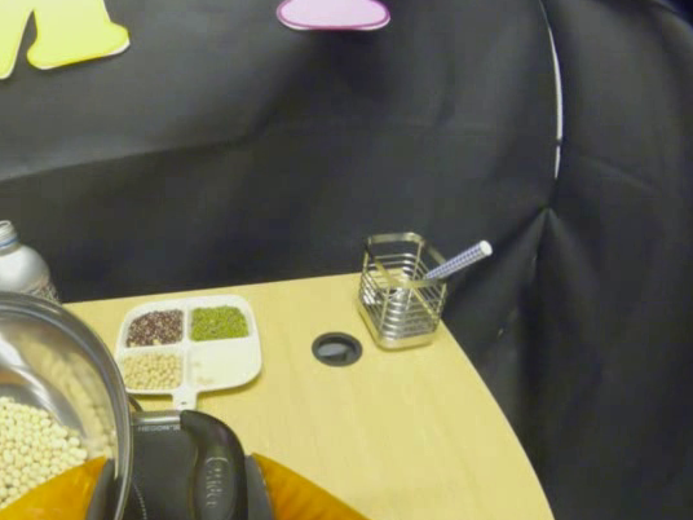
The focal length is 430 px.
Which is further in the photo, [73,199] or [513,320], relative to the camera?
[513,320]

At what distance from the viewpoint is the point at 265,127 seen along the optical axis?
577mm

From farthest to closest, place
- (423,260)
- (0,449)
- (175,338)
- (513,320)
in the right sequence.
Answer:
(513,320) > (423,260) > (175,338) > (0,449)

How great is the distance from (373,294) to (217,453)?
1.176 feet

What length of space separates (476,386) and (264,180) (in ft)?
1.424

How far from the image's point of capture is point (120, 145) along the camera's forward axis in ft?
1.689

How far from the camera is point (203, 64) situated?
50.9 centimetres

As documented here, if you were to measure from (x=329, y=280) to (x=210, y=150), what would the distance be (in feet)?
0.885

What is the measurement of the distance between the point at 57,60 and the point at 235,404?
1.899 feet

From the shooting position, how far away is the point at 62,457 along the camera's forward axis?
140 millimetres

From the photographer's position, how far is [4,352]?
0.166 m

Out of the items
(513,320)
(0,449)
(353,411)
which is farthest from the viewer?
(513,320)

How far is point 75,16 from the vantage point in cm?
41.2

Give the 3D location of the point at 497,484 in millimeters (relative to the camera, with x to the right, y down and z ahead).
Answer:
(156, 201, 297)

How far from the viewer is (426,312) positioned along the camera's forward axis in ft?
1.415

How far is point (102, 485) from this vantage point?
89 millimetres

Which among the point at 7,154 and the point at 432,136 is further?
the point at 432,136

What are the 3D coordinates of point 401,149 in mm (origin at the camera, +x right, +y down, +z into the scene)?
(102, -198, 652)

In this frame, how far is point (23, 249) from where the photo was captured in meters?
0.308

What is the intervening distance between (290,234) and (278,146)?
0.160m

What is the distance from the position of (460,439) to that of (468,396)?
0.059 m

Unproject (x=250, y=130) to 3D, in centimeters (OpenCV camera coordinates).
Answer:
(-12.6, -21.6, 57.2)

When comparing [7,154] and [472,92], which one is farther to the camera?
[472,92]
